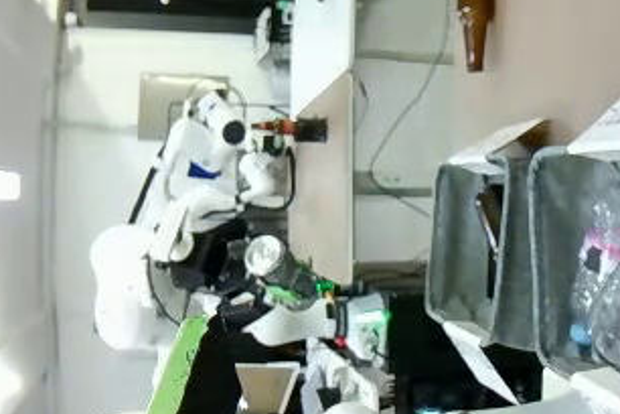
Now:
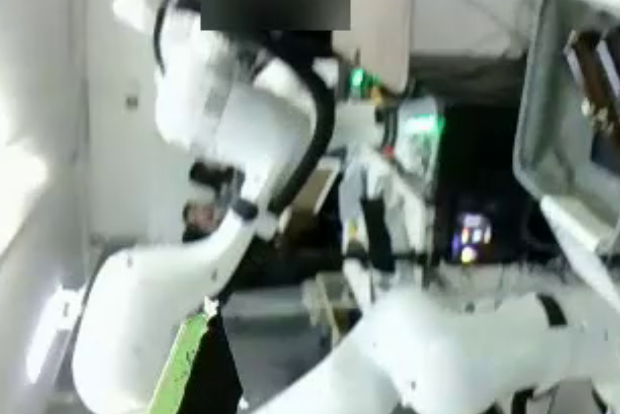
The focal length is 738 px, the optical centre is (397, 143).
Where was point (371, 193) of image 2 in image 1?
[329, 384]
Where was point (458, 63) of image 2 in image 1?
[400, 267]
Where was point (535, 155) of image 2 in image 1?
[443, 297]
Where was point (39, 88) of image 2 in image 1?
[11, 308]
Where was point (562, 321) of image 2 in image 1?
out of view
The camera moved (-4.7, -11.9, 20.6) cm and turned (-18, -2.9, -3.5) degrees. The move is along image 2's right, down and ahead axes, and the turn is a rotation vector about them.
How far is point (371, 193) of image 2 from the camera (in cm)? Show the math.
In image 1: (329, 384)
Lens distortion: too large to triangulate
Depth by eye ~ 217.4 cm
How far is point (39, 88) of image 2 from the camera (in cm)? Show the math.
In image 1: (11, 308)
Lens distortion: too large to triangulate
Depth by eye ~ 414.8 cm
